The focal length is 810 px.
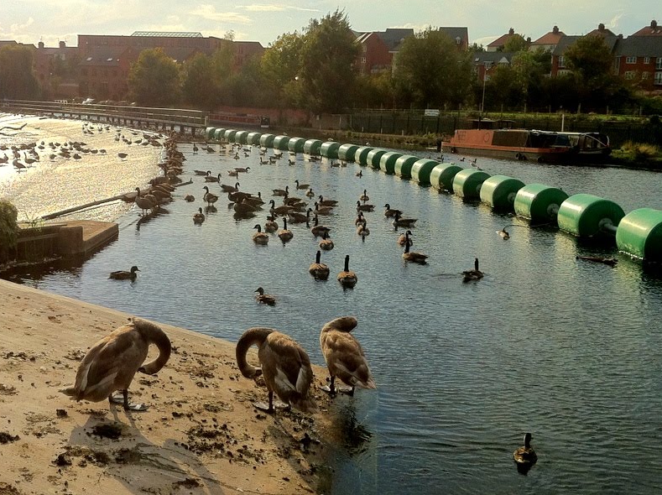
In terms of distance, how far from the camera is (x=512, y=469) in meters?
11.6

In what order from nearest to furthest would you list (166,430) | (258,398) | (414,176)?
(166,430) < (258,398) < (414,176)

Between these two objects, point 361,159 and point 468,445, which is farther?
point 361,159

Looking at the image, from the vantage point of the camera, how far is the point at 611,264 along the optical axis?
89.7ft

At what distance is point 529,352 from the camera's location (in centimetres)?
1734

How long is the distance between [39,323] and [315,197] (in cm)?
2924

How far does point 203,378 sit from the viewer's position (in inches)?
487

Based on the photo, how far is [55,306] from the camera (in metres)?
15.1

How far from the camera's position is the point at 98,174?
4959 centimetres

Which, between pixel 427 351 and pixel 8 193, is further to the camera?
pixel 8 193

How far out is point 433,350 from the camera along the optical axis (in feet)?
55.9

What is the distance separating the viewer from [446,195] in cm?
4606

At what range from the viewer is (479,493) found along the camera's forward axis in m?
10.8

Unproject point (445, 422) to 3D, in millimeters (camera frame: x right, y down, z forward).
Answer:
(1835, 2819, 13143)

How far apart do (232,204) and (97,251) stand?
12549mm

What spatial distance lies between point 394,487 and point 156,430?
3.21 meters

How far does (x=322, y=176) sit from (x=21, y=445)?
46.4m

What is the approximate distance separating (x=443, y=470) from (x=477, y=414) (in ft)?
7.69

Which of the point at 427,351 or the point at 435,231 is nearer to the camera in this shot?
the point at 427,351

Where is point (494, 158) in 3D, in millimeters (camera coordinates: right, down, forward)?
(13663, -7401, 68578)

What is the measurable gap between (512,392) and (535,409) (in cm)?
85

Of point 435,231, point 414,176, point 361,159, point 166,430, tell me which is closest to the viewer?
point 166,430

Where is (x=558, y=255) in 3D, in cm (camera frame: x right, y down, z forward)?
(797, 28, 2884)
